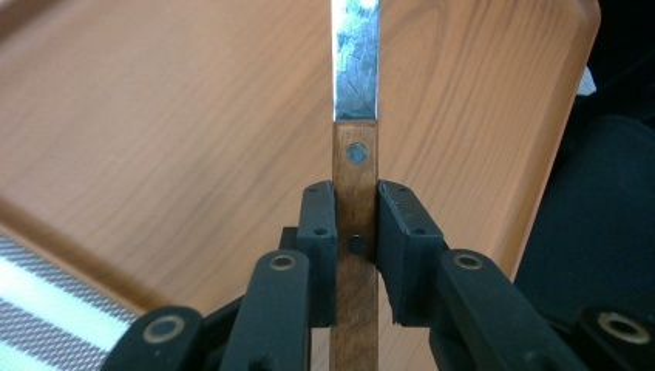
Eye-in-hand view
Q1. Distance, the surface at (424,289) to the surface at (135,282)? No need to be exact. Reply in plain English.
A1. Somewhere around 12 cm.

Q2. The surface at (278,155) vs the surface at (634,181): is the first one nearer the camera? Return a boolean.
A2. True

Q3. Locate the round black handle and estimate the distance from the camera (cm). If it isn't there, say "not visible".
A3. not visible

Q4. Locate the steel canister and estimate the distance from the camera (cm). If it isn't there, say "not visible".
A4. not visible

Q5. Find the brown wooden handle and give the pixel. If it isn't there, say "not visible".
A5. (356,232)

